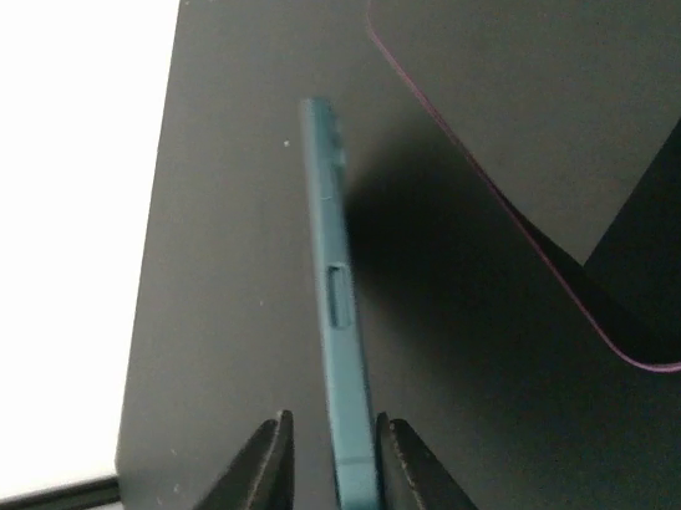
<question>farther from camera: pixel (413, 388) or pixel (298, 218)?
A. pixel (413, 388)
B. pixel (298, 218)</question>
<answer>B</answer>
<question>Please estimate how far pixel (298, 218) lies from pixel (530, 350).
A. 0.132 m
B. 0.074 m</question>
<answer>A</answer>
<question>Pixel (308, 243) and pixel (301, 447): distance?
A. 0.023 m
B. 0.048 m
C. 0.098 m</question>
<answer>C</answer>
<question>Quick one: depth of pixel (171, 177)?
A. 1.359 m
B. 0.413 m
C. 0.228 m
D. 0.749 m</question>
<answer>B</answer>
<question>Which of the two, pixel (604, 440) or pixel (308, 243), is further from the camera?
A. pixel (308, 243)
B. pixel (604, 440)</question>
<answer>A</answer>
